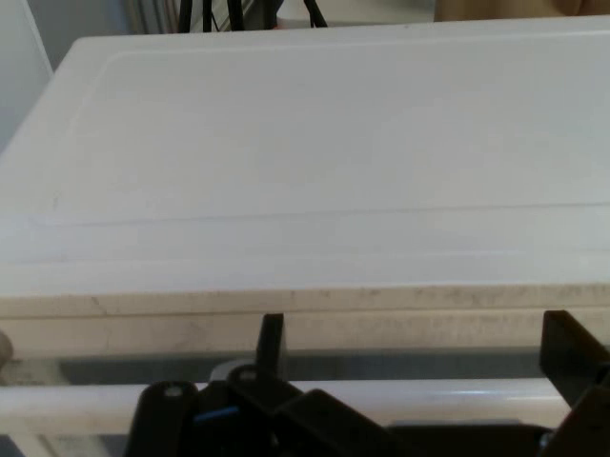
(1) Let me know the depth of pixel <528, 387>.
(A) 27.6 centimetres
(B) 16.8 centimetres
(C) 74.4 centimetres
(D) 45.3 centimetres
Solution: (A)
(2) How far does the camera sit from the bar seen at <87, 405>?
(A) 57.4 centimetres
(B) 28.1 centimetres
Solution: (B)
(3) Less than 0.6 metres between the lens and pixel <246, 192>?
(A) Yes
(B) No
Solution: (A)
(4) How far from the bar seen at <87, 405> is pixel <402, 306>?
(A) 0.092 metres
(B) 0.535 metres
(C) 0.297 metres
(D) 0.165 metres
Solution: (D)
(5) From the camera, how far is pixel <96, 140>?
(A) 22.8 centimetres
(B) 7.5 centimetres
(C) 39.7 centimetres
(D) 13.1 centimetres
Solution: (C)
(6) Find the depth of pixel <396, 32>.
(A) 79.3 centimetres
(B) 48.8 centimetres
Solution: (B)
